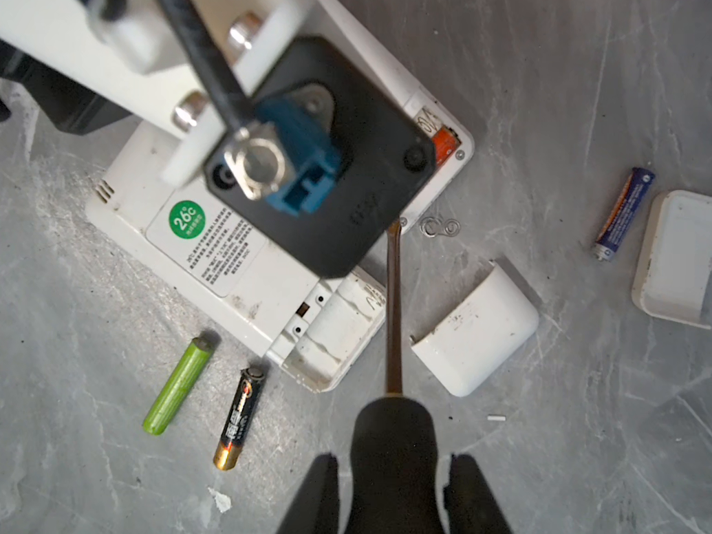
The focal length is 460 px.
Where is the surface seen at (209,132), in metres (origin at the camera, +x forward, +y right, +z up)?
(0.075, -0.023, 0.021)

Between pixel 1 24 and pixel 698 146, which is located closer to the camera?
pixel 1 24

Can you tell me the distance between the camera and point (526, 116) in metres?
0.20

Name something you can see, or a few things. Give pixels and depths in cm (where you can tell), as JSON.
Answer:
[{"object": "black-and-yellow screwdriver", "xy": [393, 314]}, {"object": "small spring", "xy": [433, 228], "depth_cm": 21.3}, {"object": "lime green battery", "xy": [179, 382], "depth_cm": 22.0}]

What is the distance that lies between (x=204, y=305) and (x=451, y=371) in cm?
11.1

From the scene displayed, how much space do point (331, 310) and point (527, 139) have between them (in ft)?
0.38

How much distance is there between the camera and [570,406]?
0.738ft

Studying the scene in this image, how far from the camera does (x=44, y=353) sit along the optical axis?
22.9 cm

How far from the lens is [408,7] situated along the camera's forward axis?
195 mm

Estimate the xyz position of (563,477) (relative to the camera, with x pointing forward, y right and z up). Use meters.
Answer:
(0.231, 0.103, -0.096)

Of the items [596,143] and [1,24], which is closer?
[1,24]

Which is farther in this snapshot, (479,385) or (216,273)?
(479,385)

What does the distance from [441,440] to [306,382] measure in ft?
0.23

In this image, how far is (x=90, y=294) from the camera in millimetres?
223

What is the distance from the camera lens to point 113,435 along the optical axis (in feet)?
0.77

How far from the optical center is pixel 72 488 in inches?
9.43

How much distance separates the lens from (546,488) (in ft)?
0.76

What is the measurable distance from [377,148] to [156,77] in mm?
41
